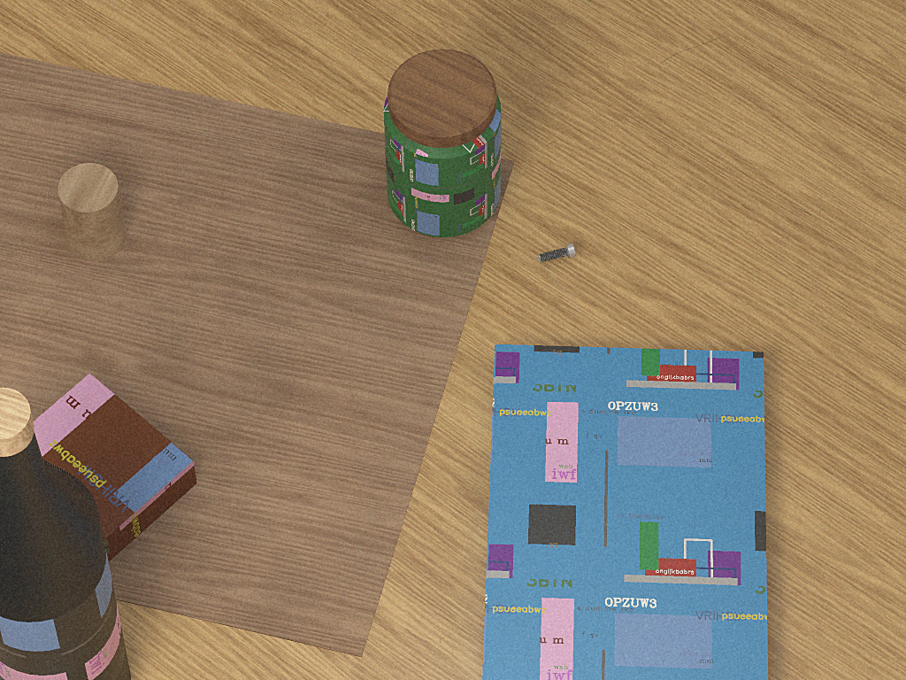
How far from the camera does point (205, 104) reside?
83.01 inches

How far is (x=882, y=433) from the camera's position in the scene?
77.80 inches

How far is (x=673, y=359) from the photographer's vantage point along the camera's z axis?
6.518 feet

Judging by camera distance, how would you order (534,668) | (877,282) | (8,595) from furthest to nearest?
(877,282)
(534,668)
(8,595)

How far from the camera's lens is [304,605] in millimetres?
1916

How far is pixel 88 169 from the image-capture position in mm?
2016

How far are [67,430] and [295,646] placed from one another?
18.9cm

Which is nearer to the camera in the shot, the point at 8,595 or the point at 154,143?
the point at 8,595

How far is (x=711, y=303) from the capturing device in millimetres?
2026

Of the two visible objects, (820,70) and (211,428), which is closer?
(211,428)

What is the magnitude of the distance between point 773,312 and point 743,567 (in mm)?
188

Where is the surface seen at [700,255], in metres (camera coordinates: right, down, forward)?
(0.153, -0.052, 2.045)

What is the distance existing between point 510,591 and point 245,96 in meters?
0.402

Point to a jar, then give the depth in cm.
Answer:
(442, 143), 196.6 cm

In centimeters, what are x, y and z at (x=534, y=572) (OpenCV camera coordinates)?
(4.7, 13.4, 191.0)

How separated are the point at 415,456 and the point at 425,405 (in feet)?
0.119

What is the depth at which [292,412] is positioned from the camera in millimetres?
1986

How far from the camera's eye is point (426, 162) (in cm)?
198.0

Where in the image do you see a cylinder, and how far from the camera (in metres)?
(92, 212), 2.000 metres
